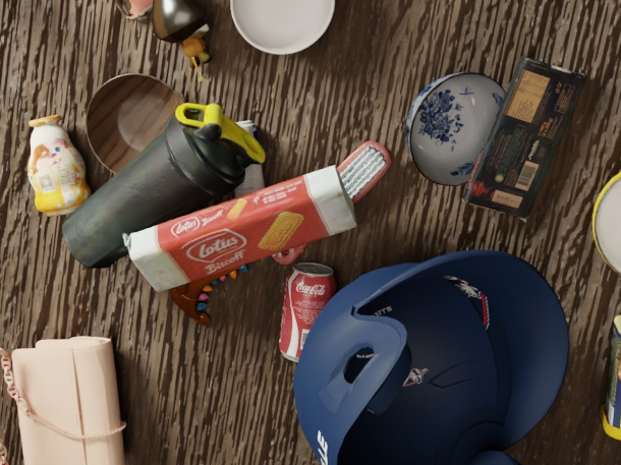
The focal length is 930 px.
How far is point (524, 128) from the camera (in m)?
0.896
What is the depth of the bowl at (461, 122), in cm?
91.3
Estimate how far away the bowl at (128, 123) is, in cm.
101.3
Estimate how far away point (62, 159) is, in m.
1.002
